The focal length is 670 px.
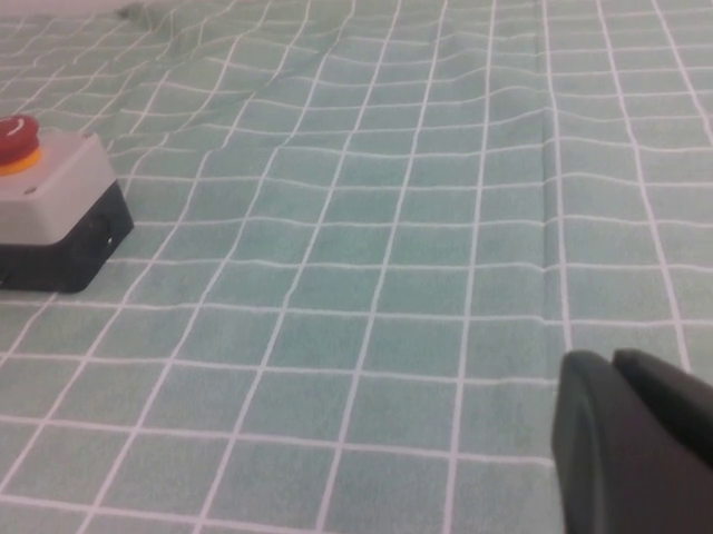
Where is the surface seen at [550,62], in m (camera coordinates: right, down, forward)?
(0.162, -0.169, 0.540)

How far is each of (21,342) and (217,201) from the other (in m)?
0.145

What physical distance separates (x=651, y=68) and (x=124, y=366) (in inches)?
16.87

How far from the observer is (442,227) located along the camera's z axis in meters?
0.390

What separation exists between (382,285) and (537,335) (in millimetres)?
86

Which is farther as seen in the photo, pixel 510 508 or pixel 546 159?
pixel 546 159

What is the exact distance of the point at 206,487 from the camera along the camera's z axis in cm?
27.6

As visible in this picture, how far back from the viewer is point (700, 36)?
541mm

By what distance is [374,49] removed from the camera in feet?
2.009

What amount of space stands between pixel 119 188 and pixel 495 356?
256 mm

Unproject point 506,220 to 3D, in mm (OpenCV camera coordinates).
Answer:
(91, -31, 386)

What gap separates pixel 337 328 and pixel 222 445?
0.082 metres

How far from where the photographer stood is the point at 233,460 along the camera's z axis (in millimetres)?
285

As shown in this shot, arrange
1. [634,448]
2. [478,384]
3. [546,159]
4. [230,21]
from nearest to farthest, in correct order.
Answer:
[634,448], [478,384], [546,159], [230,21]

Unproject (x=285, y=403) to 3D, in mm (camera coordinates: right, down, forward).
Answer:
(-28, 58, 304)

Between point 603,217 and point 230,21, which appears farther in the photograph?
point 230,21

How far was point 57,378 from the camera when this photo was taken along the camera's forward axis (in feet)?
1.110

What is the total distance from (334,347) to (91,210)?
0.176 m

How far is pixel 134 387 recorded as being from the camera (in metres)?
0.326

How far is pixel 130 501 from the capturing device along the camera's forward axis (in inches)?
10.89

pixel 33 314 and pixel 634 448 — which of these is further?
pixel 33 314

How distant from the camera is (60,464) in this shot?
29.6 cm

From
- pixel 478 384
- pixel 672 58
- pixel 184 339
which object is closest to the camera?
pixel 478 384
